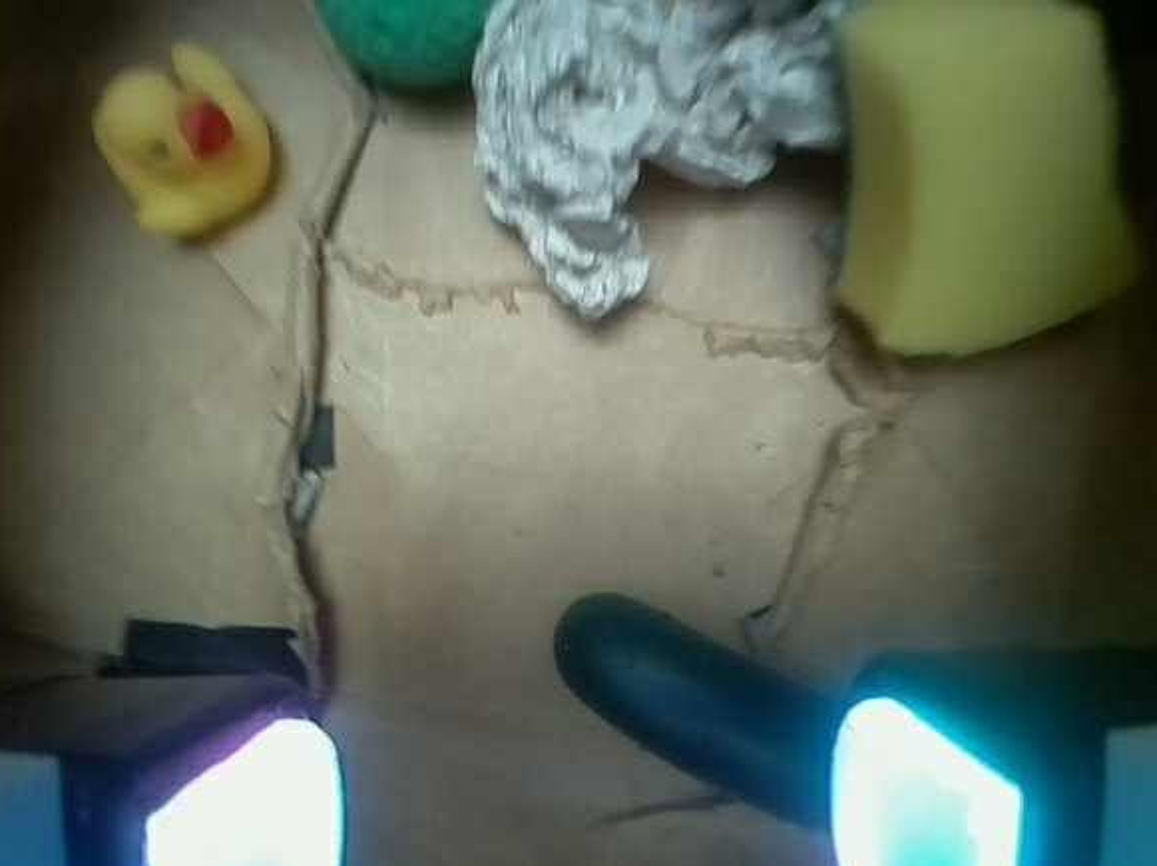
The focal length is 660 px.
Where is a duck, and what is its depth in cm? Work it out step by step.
Location: (184, 144)
Edges: (148, 69), (227, 221)
Size in the image = √((227 - 148)² + (221 - 69)²) = 171 px
True size ≈ 2.9 cm
Distance = focal length · true size / size in the image = 660 · 2.9 / 171 = 11.2 cm
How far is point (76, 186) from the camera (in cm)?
13.5
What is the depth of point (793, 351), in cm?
12.6
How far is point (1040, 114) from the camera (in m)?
0.075
